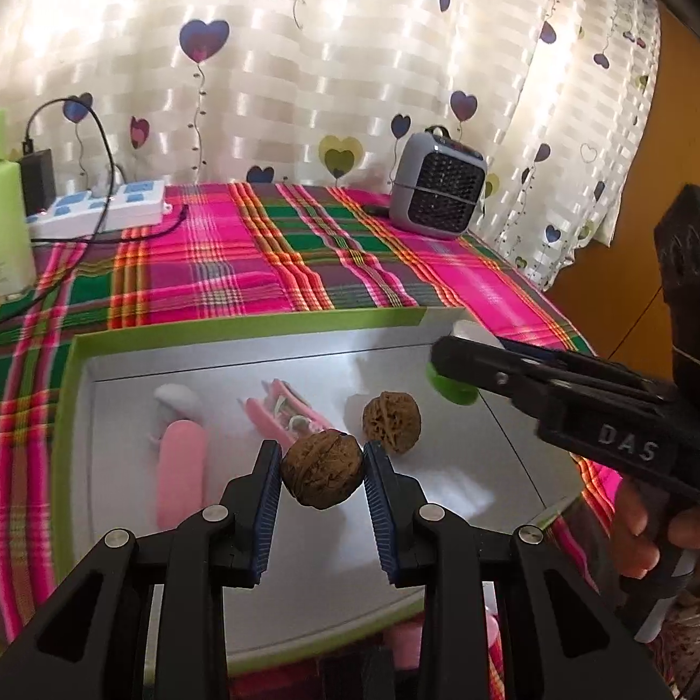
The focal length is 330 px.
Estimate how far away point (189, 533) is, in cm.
6.7
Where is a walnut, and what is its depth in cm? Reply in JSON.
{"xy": [322, 467], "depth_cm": 10.5}
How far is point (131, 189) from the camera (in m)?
0.276
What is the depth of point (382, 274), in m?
0.287
